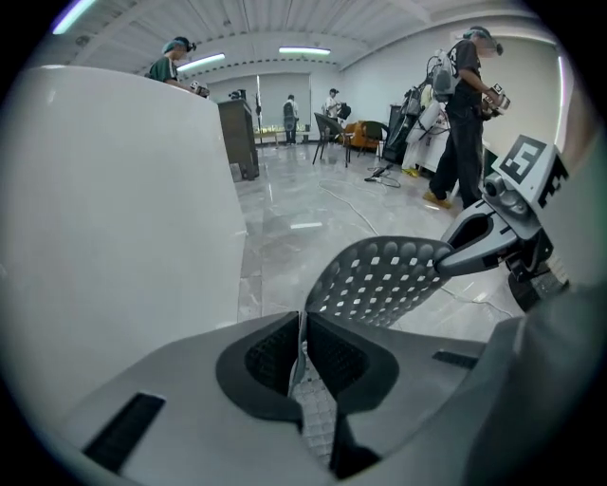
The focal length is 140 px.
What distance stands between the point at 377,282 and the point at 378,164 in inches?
97.47

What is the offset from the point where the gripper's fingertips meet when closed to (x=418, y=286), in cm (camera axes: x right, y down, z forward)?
(14.5, 0.4, 4.5)

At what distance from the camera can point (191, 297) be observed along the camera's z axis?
204 mm

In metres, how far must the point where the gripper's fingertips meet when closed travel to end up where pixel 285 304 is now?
0.355

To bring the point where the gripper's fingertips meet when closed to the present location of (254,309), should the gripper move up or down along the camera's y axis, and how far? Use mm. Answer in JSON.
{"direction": "down", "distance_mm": 158}

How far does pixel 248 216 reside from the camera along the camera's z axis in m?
0.818

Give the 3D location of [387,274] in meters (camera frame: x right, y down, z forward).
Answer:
(0.099, 0.038, 0.151)

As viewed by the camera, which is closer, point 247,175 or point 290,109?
point 247,175

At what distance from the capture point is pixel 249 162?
1210 mm

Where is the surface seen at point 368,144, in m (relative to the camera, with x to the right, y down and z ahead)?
(1.453, -2.159, 2.646)

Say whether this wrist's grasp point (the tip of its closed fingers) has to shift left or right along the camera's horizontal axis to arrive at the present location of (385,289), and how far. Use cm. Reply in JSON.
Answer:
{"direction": "right", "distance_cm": 9.4}

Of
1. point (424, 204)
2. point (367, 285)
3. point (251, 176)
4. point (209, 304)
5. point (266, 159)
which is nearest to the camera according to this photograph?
point (367, 285)

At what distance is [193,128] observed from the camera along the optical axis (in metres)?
0.234

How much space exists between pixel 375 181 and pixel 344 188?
1.454 feet

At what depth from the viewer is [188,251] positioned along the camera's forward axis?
0.222m

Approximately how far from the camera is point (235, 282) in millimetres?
444

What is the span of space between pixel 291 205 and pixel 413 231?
756 millimetres

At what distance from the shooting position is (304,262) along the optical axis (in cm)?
55.7

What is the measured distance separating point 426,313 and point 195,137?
85.6 cm

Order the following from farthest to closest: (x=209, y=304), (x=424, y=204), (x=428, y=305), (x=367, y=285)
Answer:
(x=424, y=204) > (x=428, y=305) > (x=209, y=304) > (x=367, y=285)

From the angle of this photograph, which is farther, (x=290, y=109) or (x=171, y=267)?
(x=290, y=109)

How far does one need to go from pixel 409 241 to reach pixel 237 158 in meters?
1.462

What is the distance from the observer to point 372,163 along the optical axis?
196.7cm

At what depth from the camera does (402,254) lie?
0.145 meters

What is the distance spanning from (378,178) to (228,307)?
5.410ft

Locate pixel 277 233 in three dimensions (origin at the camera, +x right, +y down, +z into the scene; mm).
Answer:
(-122, -47, 694)
